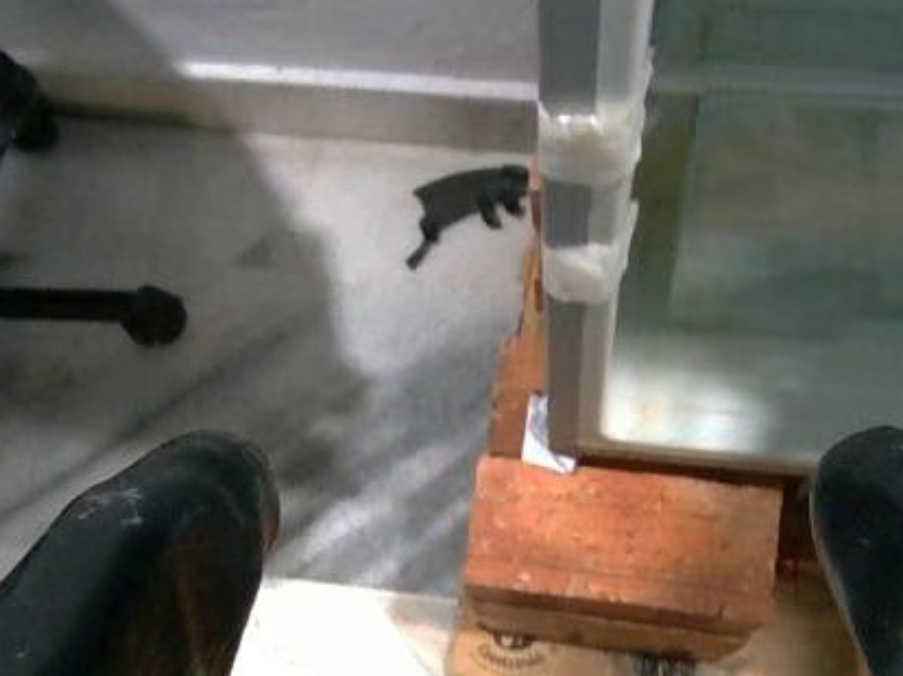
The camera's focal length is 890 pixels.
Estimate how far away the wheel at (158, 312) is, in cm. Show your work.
Actual size ~ 5.7 cm
Opposite edges: (144, 346), (166, 293)
Apparent size = sqrt((166 - 144)**2 + (346 - 293)**2) = 57 px
Depth = focal length * actual size / apparent size = 890 * 5.7 / 57 = 89.0 cm
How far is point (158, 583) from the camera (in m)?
0.070
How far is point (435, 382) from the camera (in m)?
0.846
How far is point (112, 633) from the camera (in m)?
0.064
